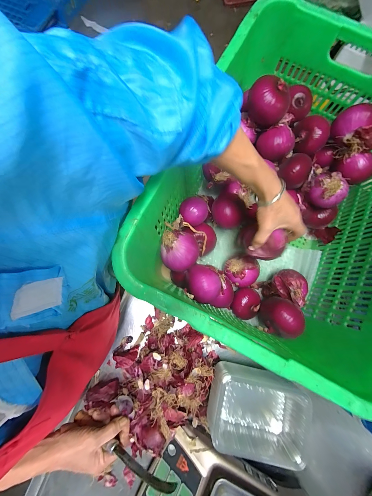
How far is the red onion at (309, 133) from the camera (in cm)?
46.6
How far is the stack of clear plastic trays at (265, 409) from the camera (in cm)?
40.4
